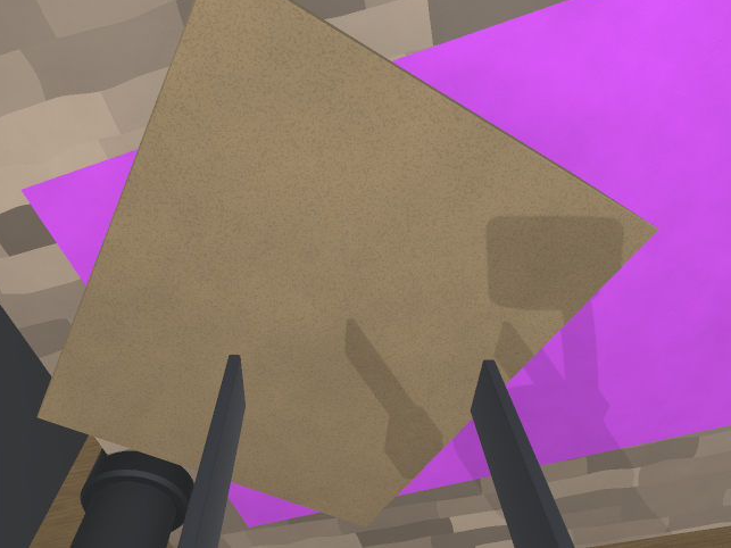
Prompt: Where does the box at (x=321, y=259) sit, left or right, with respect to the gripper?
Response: left

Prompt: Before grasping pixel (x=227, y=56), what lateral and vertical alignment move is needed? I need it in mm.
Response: left 46 mm, up 71 mm

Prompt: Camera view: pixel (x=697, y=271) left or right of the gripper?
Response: right

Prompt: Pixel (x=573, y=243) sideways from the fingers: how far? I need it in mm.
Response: right 101 mm

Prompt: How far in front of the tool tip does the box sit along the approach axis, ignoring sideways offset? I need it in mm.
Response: 85 mm

